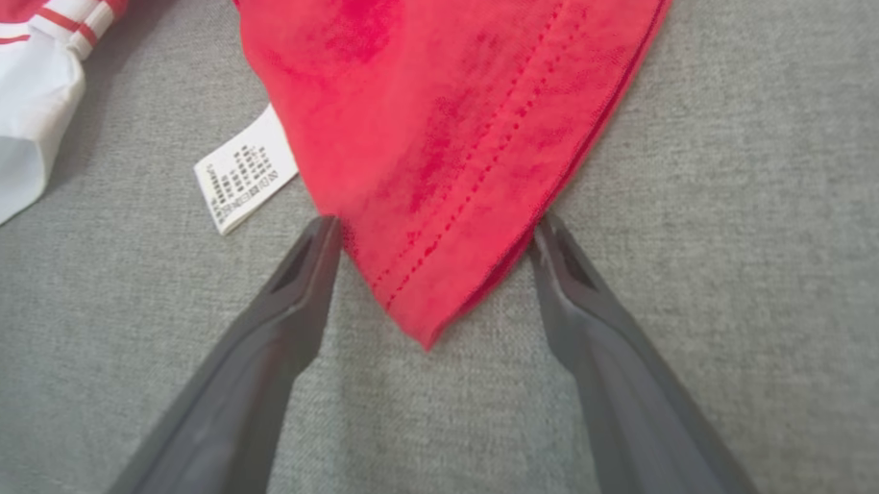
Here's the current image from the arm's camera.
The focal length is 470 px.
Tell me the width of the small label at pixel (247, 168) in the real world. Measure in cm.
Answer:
Maybe 3.0cm.
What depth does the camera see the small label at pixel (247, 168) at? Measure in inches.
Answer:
About 5.2in from the camera.
